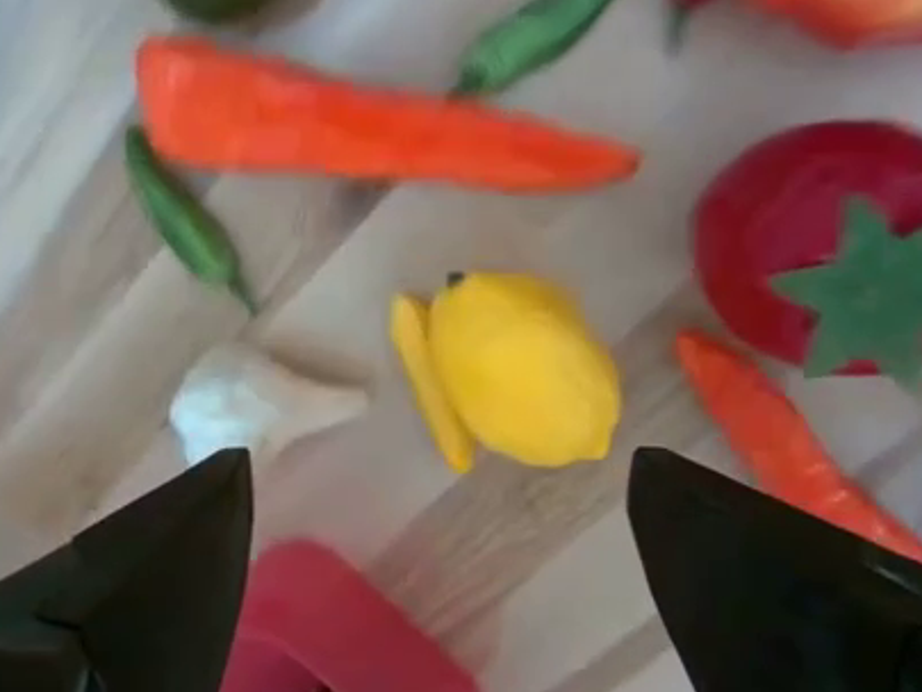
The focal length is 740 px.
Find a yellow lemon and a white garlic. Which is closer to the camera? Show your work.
Yellow lemon: pixel (517, 369), depth ≈ 21.0 cm
White garlic: pixel (244, 404), depth ≈ 23.3 cm
Depths: 21.0 < 23.3
Closer to the camera: yellow lemon
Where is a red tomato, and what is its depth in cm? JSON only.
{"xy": [843, 249], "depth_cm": 17.0}
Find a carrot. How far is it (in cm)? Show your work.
Pixel: (367, 135)
Edge pixels: (137, 89), (576, 191)
Span in the image = √((576 - 137)² + (191 - 89)²) = 451 px
Physical span ≈ 13.0 cm
Distance = focal length · physical span / span in the image = 740 · 13.0 / 451 = 21.3 cm
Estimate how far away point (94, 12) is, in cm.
22.9
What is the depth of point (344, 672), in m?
0.23
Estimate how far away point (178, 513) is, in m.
0.08
